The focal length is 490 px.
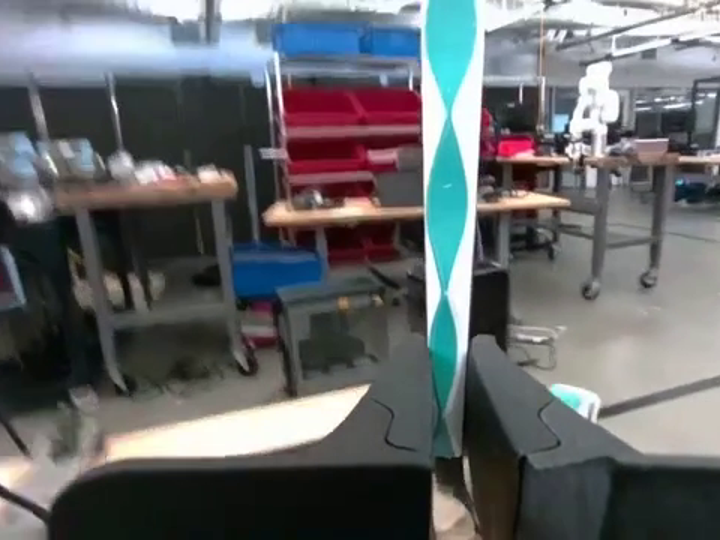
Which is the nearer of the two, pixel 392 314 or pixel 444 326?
pixel 444 326

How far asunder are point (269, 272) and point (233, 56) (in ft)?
8.233

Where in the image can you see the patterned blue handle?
(449, 212)

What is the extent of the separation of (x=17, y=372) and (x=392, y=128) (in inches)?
103.02

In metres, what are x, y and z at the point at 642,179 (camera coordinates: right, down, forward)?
(3.020, -0.970, 4.971)

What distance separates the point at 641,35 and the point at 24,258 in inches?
229.77

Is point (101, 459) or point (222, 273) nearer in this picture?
point (101, 459)

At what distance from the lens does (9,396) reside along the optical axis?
7.483 ft

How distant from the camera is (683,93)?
512.7 cm

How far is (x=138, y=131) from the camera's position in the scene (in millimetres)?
3824

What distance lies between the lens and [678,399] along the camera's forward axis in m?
2.012

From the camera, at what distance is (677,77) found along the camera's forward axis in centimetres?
509.8

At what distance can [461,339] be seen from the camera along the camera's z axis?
0.306ft

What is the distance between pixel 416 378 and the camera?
0.081 meters

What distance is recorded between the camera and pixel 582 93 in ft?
10.223

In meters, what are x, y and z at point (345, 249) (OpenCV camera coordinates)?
(-0.095, -0.144, 3.514)

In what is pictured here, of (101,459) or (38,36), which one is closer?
(101,459)

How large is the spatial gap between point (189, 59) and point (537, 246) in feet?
11.605
